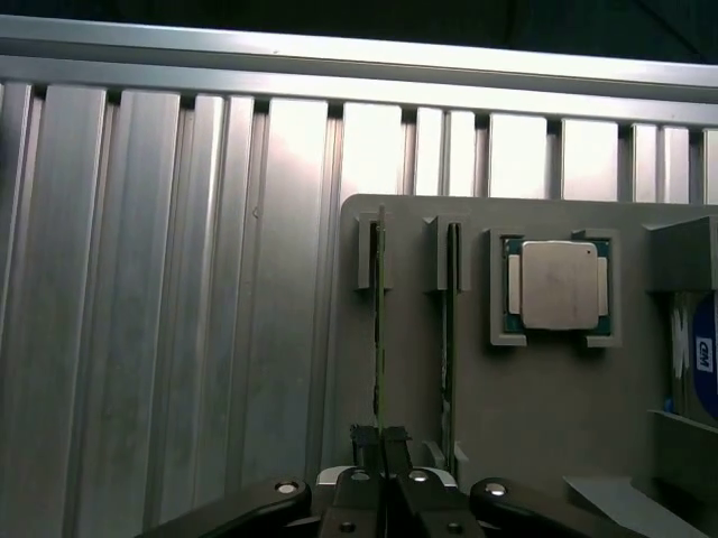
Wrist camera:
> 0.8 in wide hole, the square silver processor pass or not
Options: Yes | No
No
